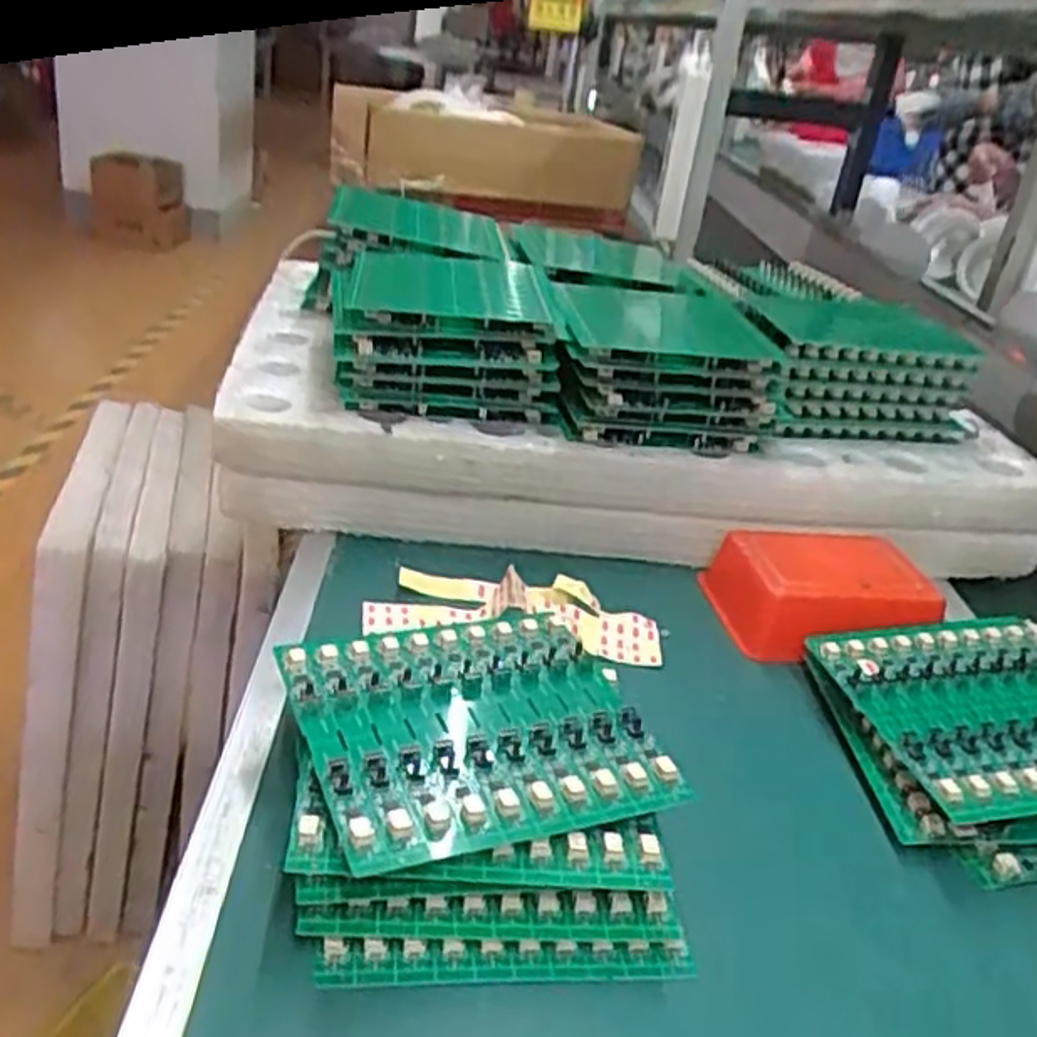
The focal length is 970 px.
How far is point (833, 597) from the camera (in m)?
0.565
